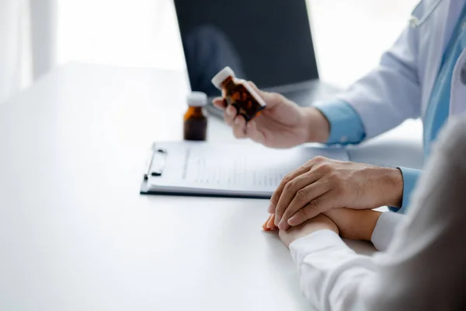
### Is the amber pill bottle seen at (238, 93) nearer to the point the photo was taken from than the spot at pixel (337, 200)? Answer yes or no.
No.

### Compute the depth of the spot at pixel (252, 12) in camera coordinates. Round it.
1.7 m.

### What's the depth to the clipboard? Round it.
1.4 m.

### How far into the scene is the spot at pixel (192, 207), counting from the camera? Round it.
1.3 m.

